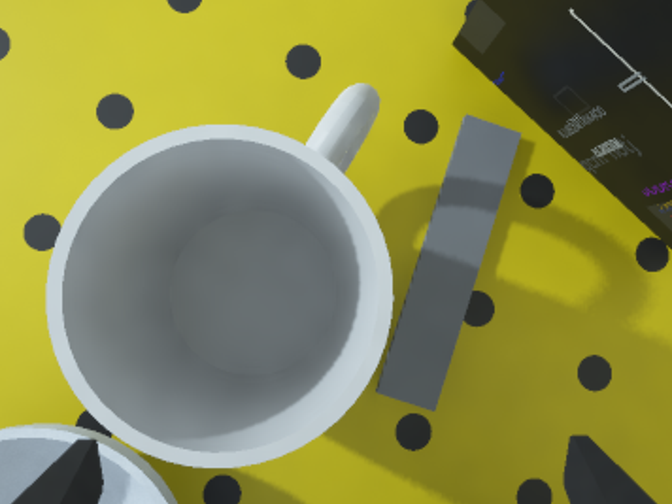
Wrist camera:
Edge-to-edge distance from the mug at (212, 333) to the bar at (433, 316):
20 millimetres
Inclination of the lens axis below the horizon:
86°
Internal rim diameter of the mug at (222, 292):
69 millimetres
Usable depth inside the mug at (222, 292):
95 millimetres
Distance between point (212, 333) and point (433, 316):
79 millimetres
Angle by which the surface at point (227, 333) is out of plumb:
90°
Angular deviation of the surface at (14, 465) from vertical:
44°
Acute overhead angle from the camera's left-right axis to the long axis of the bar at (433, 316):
72°
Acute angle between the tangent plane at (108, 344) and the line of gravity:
1°
